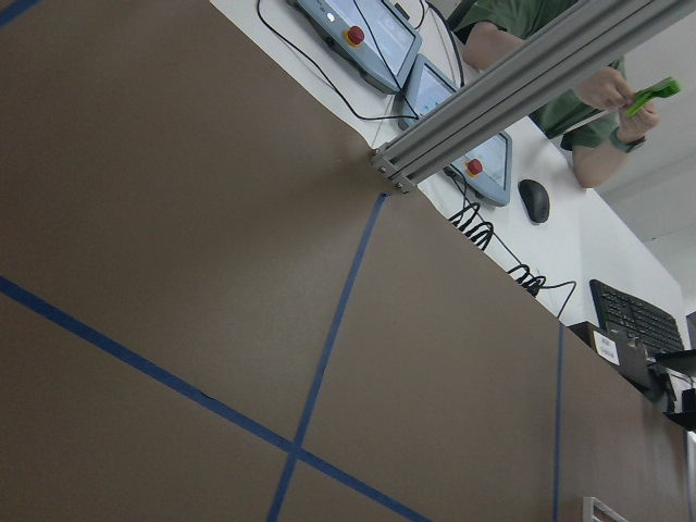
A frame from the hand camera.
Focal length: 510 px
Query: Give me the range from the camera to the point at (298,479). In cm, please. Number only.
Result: 44.8
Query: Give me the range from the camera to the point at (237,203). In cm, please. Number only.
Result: 51.0
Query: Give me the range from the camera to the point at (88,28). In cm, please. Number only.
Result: 47.0
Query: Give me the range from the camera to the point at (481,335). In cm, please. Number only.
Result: 69.0
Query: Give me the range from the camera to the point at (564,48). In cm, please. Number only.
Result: 48.5
